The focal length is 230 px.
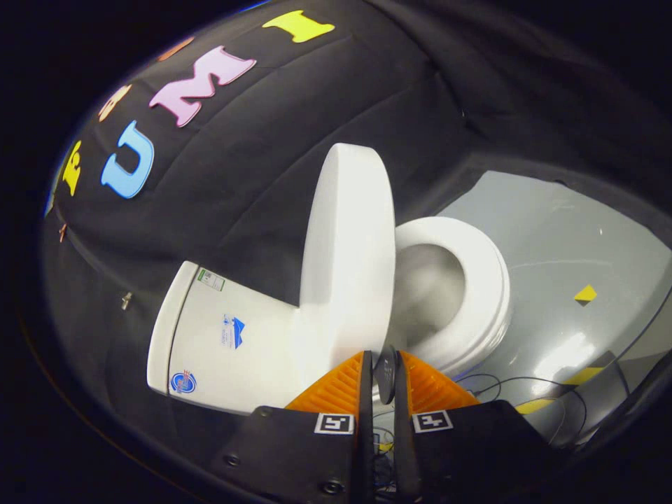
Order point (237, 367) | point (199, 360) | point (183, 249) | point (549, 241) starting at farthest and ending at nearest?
point (183, 249), point (549, 241), point (237, 367), point (199, 360)

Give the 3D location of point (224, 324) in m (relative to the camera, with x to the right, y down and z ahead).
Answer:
(-0.225, 0.154, 0.390)

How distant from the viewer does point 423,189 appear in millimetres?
857

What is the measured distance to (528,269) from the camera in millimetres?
499

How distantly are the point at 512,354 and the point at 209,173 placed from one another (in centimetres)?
112.6

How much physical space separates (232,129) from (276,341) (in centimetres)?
70.6

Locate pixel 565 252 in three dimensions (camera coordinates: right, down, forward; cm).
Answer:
(69.1, -1.0, 43.8)

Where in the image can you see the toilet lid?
(348, 252)

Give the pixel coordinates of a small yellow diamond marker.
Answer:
(585, 294)

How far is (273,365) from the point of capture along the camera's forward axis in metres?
0.37

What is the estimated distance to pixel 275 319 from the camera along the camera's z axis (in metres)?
0.48

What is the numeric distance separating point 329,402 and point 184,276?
451 mm

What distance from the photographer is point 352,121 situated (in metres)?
0.64

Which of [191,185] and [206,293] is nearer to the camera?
[206,293]

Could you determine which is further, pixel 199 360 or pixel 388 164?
pixel 388 164

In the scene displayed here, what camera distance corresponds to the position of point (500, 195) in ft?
2.25

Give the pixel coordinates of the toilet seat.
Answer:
[485, 294]

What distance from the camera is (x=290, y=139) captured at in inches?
25.42

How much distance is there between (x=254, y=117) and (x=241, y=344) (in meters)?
0.71

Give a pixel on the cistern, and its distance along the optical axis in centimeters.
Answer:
(226, 343), 35.9 centimeters

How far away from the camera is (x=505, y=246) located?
606 mm

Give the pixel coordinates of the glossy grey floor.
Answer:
(576, 231)

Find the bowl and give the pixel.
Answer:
(432,287)
